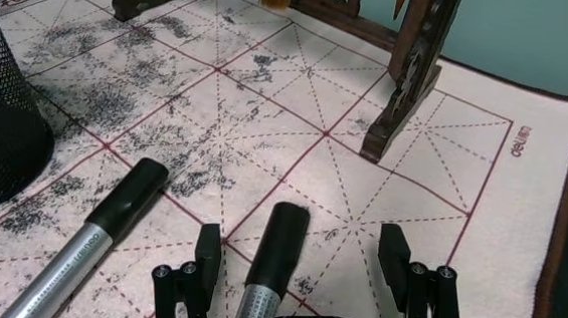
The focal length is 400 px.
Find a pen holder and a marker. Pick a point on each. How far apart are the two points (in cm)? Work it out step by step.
Pen holder: at (8, 141), depth ≈ 20.4 cm
Marker: at (118, 212), depth ≈ 19.6 cm
Difference across the image ≈ 7.0 cm
Depth difference = 20.4 − 19.6 = 0.8 cm
Total distance = √(difference across the image² + depth difference²) = √(7.0² + 0.8²) = 7.0 cm
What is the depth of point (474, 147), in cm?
26.3
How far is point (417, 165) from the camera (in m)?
0.249
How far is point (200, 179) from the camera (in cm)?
23.2
